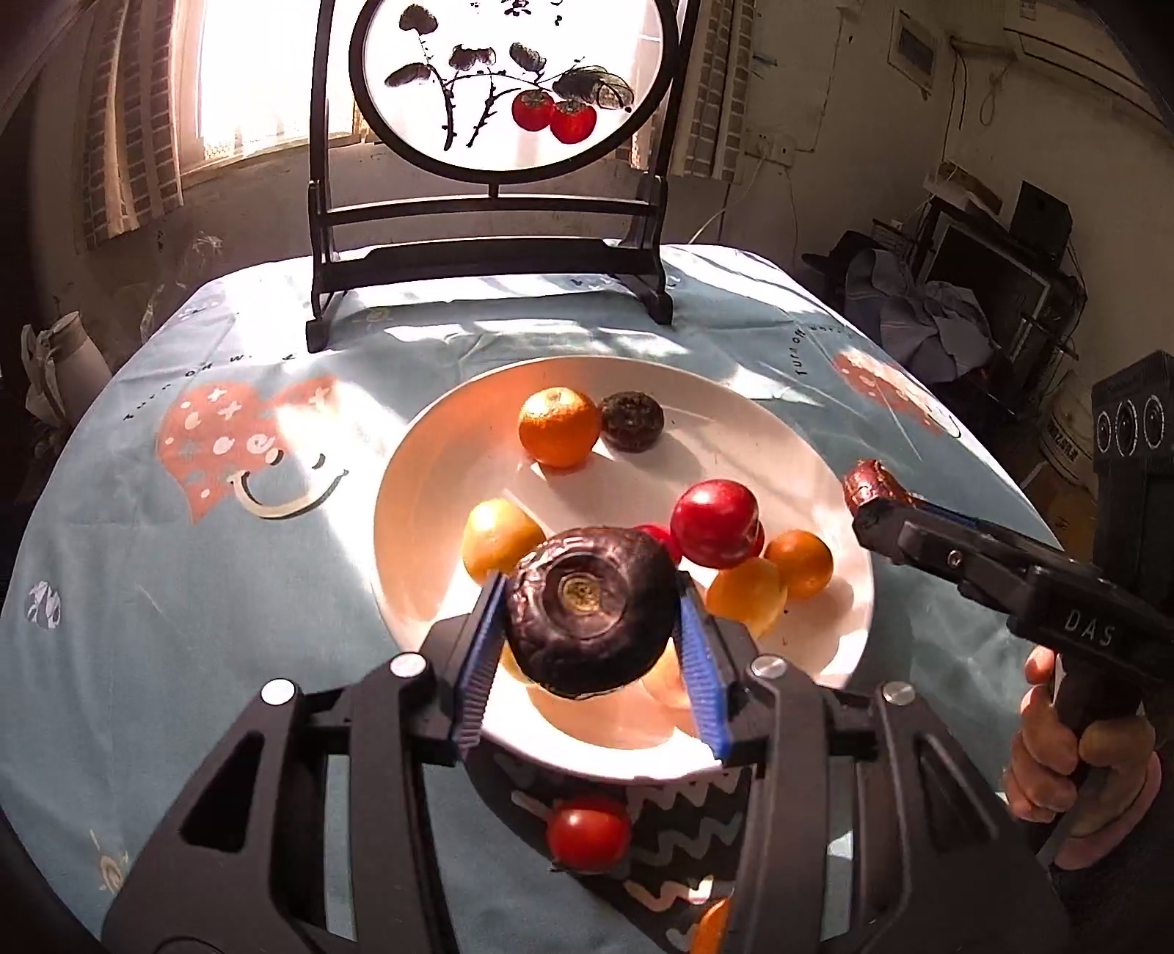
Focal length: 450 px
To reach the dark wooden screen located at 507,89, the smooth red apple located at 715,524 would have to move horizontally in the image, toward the left.
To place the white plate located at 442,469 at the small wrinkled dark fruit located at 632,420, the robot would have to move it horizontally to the right in the image.
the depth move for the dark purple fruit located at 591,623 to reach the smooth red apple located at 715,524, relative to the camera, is farther
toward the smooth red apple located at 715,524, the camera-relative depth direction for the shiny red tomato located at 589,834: farther
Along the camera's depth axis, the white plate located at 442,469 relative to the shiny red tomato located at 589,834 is farther.
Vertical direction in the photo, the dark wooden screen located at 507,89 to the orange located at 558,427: down.
